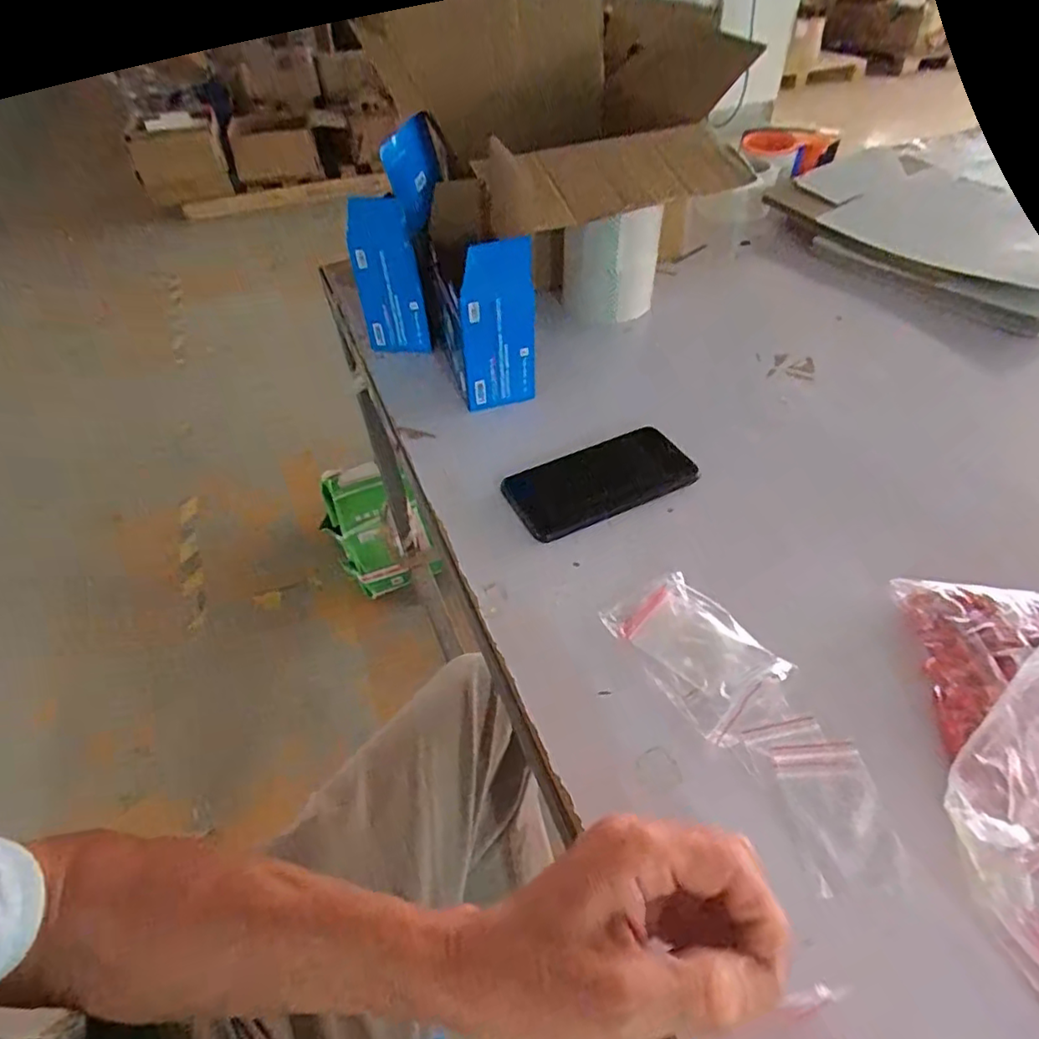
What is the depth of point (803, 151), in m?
0.95
